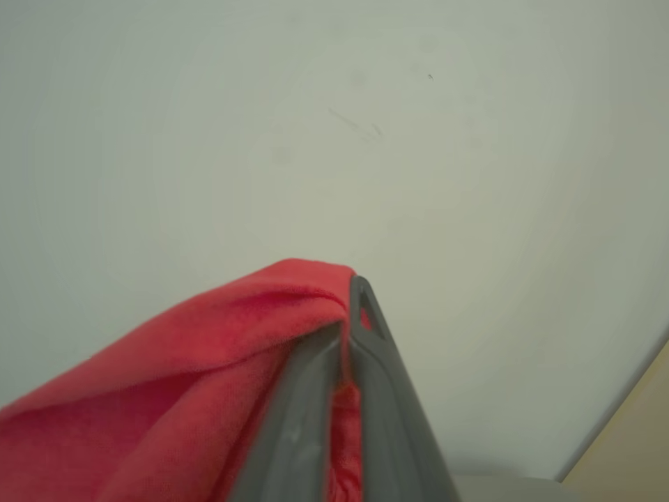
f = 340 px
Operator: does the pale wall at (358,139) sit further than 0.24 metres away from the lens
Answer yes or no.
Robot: Yes.
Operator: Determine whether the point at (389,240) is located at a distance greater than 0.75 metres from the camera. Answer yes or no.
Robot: No.
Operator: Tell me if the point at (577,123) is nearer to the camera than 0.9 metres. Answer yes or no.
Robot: Yes.
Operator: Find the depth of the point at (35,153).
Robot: 0.415 metres.
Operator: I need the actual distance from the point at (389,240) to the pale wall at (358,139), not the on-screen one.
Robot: 0.144 metres.
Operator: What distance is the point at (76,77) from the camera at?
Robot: 0.400 metres.
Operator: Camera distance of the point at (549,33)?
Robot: 0.410 metres.
